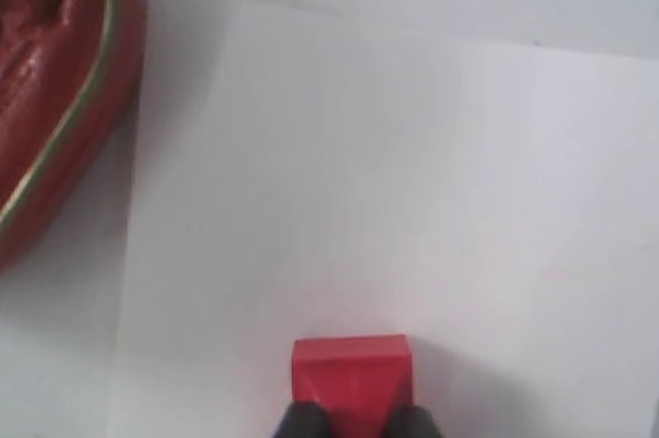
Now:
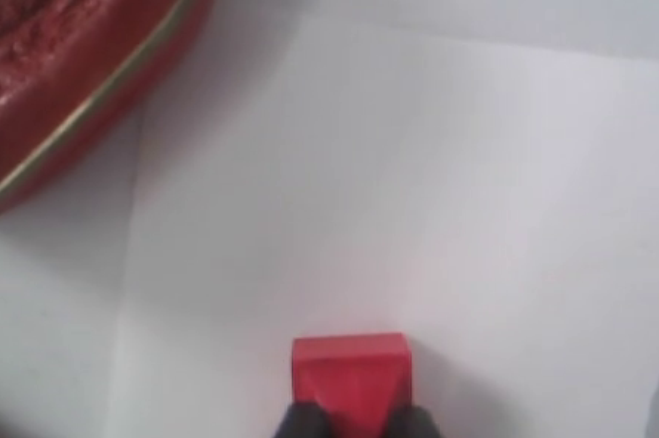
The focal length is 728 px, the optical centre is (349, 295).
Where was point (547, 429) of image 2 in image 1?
[566, 408]
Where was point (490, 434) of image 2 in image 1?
[507, 422]
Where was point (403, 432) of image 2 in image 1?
on the gripper
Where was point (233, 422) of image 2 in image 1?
out of view
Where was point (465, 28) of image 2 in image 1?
out of view
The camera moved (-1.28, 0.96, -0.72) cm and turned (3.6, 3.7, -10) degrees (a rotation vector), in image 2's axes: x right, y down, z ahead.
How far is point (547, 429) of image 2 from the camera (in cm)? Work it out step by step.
Match in image 1: (566, 408)
Lens distortion: small
With the camera's turn undone = (566, 408) rotated by (-3.6, -3.7, 10) degrees = (492, 485)
Disparity in y = 485 - 429 = 56 px
Pixels from centre = 485 - 295 = 190 px
Depth = (focal length * move down - pixels from centre * move ahead) / disparity = (728 * 0.96 - 190 * (-0.72)) / 56 = (698.88 - (-136.8)) / 56 = 835.68 / 56 = 14.9 cm
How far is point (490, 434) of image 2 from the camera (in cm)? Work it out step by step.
Match in image 1: (507, 422)
Lens distortion: small
With the camera's turn undone = (507, 422) rotated by (-3.6, -3.7, 10) degrees = (432, 490)
Disparity in x = 432 - 490 = -58 px
Pixels from centre = 432 - 349 = 83 px
Depth = (focal length * move right - pixels from centre * move ahead) / disparity = (728 * (-1.28) - 83 * (-0.72)) / (-58) = (-931.84 - (-59.76)) / (-58) = -872.08 / (-58) = 15.0 cm
